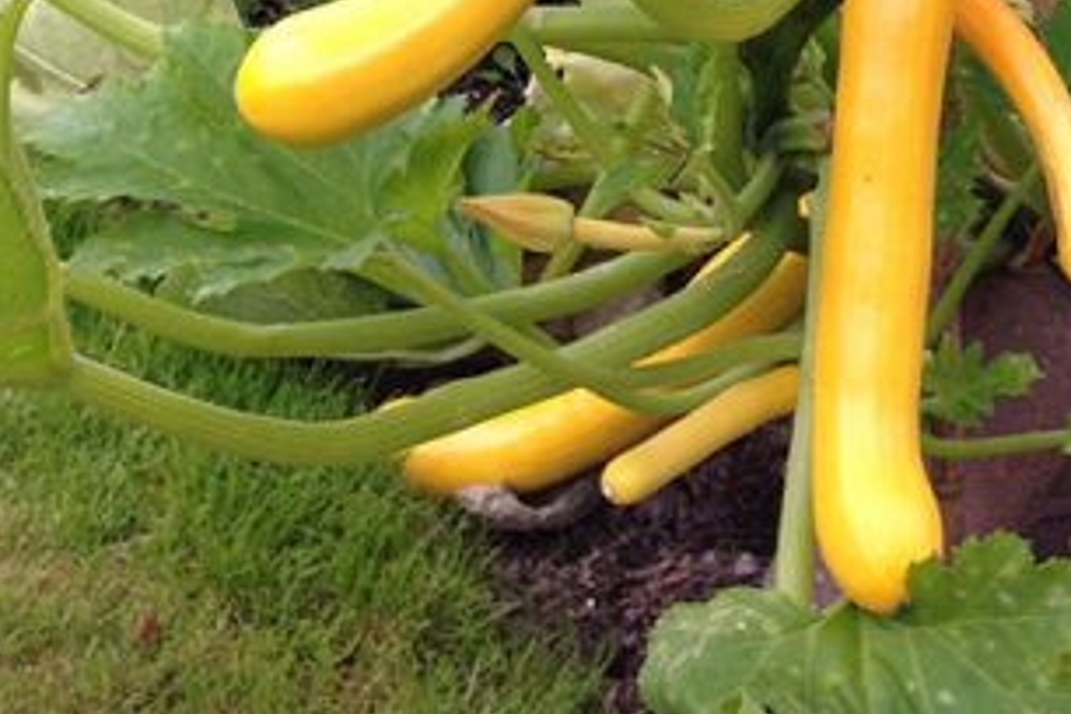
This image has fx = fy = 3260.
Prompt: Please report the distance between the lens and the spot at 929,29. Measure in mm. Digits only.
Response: 1120

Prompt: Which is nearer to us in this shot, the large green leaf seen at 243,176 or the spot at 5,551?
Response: large green leaf seen at 243,176

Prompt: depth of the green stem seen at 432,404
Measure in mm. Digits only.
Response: 1182

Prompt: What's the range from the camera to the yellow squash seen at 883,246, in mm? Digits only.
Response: 1084

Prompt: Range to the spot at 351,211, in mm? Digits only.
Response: 1181

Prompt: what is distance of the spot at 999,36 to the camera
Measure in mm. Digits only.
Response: 1181

